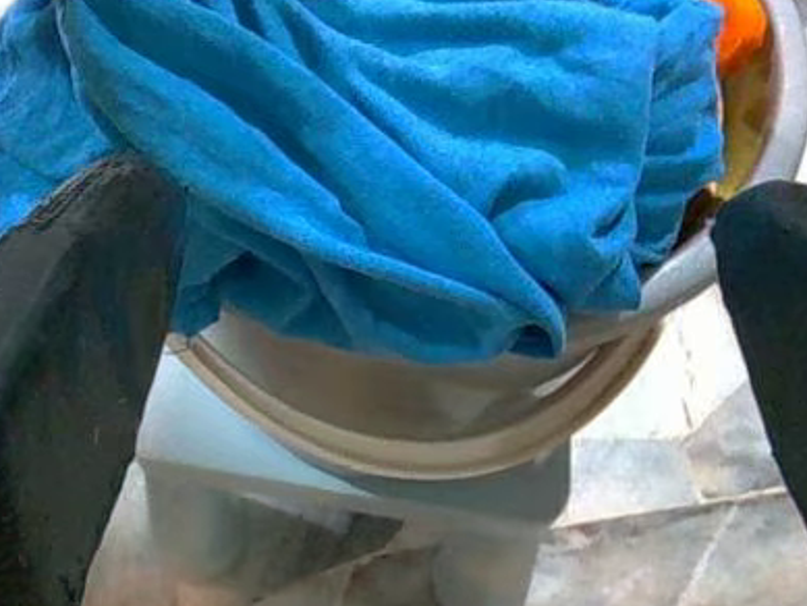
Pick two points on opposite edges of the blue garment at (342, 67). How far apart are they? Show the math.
Physical span ≈ 24.1 cm
Edge pixels: (8, 13), (719, 129)
Span in pixels = √((719 − 8)² + (129 − 13)²) = 720 px
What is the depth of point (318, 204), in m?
0.232
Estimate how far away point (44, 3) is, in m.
0.270
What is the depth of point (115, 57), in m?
0.245
